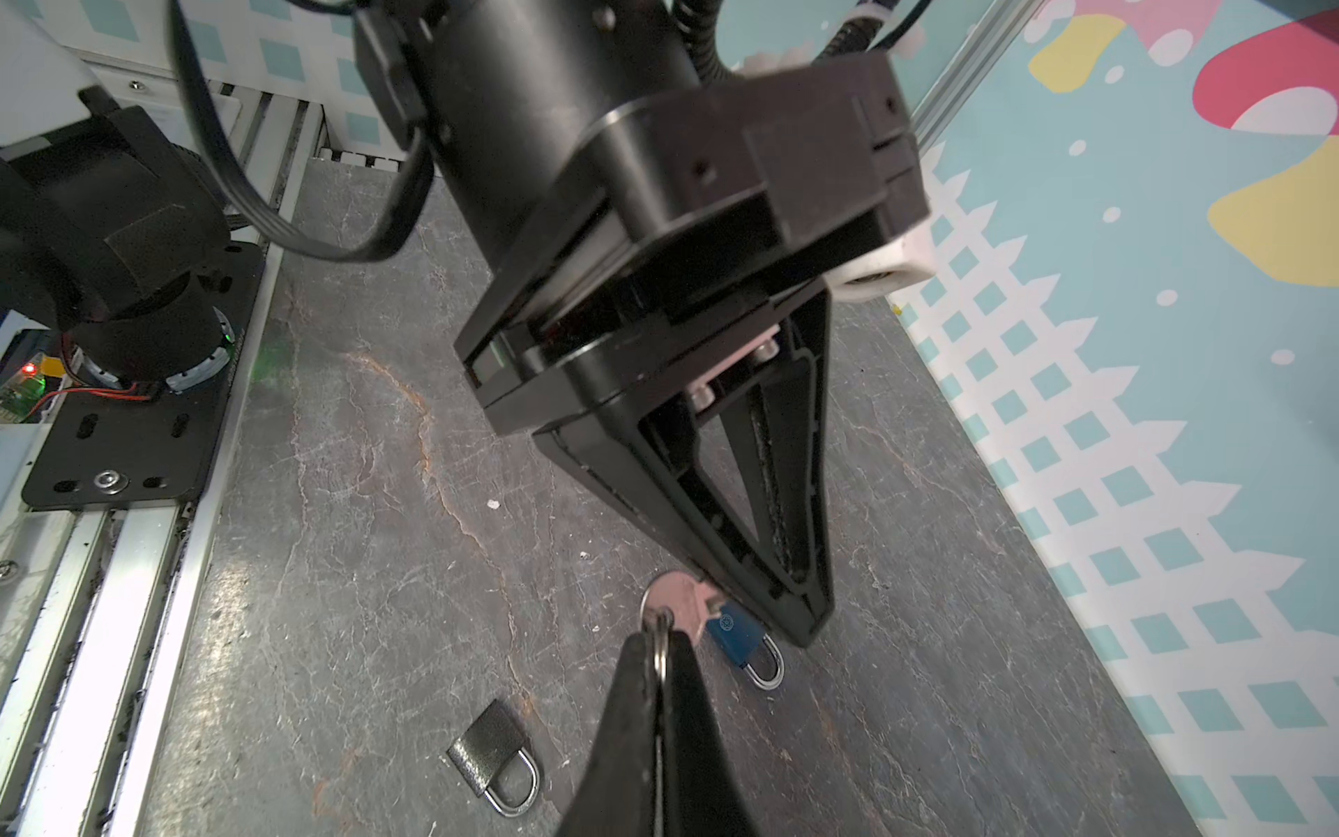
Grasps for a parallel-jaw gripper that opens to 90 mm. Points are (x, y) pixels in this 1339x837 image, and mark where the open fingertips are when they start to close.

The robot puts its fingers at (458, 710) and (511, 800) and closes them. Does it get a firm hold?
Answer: Yes

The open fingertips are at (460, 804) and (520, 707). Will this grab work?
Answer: Yes

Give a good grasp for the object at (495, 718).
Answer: [[441, 797], [529, 709]]

